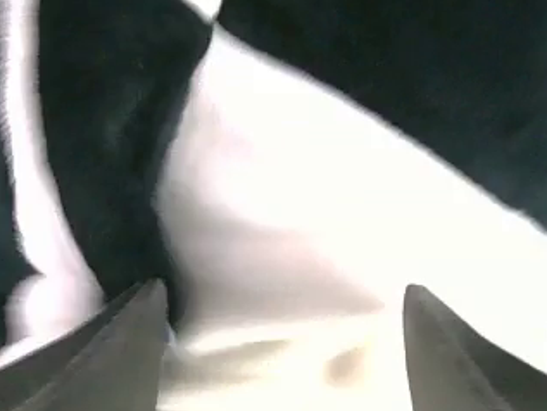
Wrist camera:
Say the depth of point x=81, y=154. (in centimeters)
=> about 13.6cm
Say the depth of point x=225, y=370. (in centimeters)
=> about 16.5cm
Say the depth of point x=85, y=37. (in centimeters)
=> about 13.7cm
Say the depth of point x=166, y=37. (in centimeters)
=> about 14.6cm
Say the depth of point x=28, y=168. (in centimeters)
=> about 13.3cm
